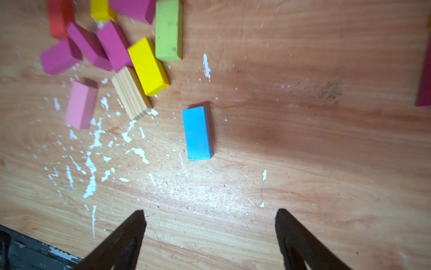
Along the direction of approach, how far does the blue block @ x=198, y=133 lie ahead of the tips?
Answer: 9.7 cm.
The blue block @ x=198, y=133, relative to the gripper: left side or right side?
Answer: Left.
